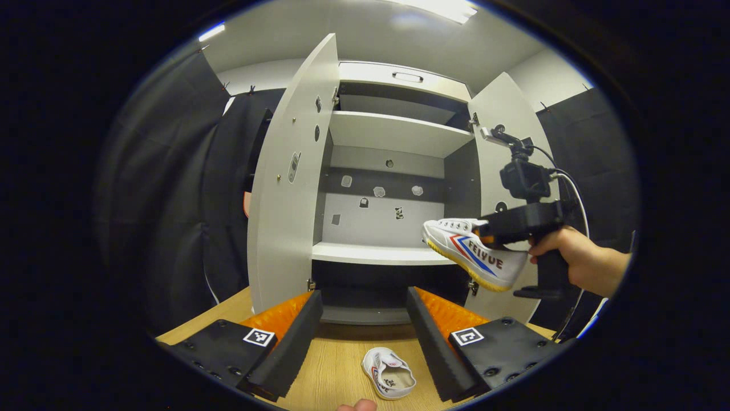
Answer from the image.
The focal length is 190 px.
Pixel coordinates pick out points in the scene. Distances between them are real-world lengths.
How far is point column 336, row 88 away from point column 275, row 186? ~47.6 cm.
Point column 388, row 223 is how far from the camera? ~74.2 cm.
What is the depth value of point column 334, row 119? ~52.7 cm.
Okay, how far behind point column 467, row 127 does point column 390, row 225 sit? ~21.9 cm.
How far is it from point column 334, row 119 over to point column 388, row 223? ~49.7 cm.
Is point column 390, row 105 farther from the camera than point column 336, row 88? (Y/N) Y.
